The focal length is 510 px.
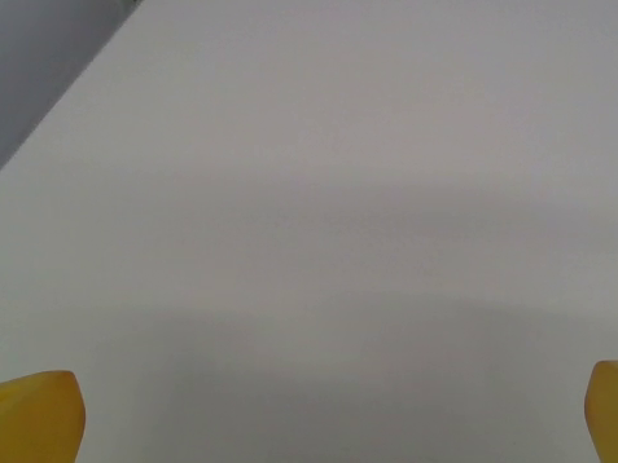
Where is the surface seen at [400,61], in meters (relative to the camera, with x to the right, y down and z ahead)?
(0.054, -0.099, 0.291)

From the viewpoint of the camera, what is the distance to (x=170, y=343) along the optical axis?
0.19 m

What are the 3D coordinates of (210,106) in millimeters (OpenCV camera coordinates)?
(-55, -71, 284)

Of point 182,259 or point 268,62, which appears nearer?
point 182,259

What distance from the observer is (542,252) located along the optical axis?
0.20 meters

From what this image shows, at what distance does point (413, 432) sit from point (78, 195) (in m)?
0.19

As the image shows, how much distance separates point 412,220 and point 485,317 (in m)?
0.05

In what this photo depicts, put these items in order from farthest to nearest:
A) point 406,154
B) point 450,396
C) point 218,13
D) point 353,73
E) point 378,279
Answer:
point 218,13 > point 353,73 > point 406,154 > point 378,279 > point 450,396

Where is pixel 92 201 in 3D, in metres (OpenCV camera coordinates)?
(-0.104, -0.015, 0.245)

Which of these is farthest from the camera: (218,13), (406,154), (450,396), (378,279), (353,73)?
(218,13)

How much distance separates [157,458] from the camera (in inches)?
6.46

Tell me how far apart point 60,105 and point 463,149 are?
0.777ft

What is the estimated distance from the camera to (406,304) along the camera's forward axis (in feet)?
0.62

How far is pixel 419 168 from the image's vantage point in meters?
0.23

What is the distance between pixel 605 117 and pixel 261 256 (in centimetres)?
17.9

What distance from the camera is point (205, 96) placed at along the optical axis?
0.29 meters

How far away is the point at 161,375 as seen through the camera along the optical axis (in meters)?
0.18

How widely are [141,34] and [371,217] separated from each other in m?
0.24

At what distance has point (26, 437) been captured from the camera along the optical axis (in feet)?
0.27

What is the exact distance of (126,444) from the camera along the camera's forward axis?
0.17m

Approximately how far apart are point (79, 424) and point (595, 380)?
9.5 cm

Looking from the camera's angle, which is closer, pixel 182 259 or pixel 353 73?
pixel 182 259

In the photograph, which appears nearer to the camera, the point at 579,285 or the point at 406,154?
the point at 579,285
